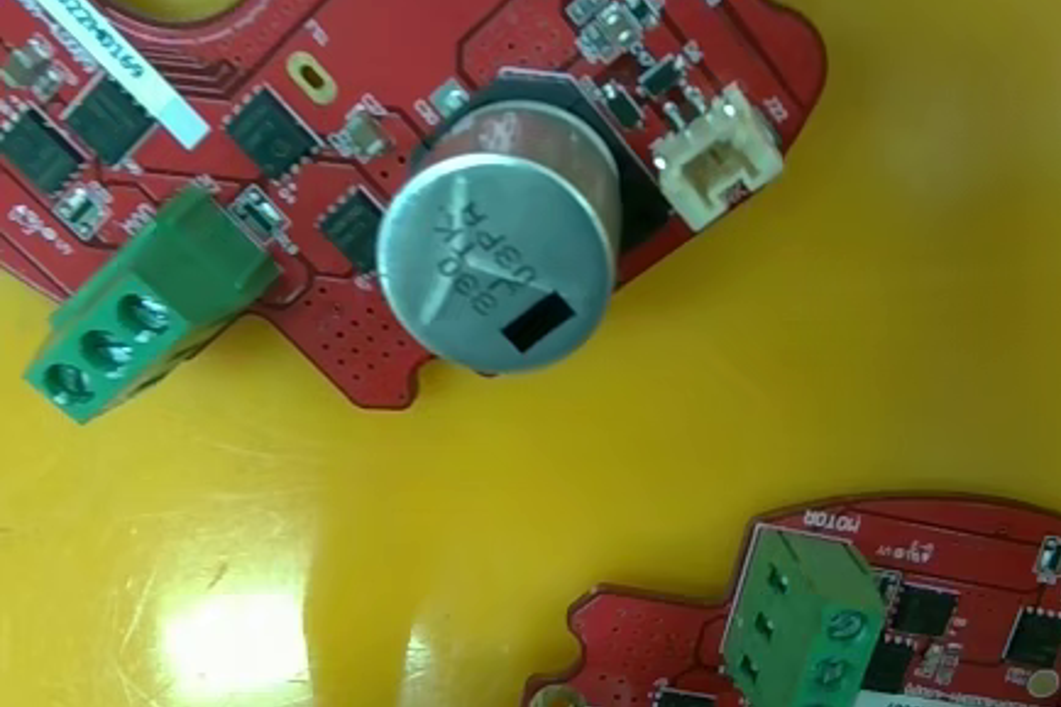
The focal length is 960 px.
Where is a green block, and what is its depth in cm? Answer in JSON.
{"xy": [189, 270], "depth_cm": 7.5}
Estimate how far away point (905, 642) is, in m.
0.104
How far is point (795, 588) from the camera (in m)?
0.094
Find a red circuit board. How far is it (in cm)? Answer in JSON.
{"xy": [991, 571], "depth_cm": 10.1}
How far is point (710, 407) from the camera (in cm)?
9.6
